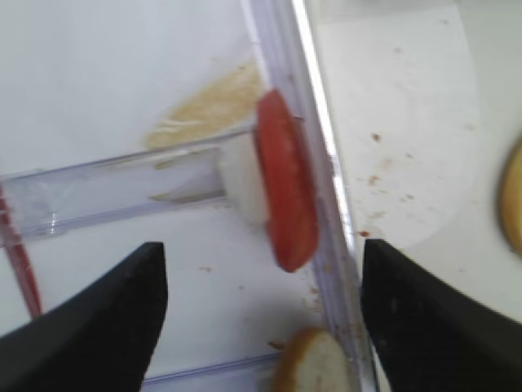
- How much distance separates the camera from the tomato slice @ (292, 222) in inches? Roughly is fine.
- 7 inches.
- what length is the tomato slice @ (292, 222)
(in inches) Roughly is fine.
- 3 inches.
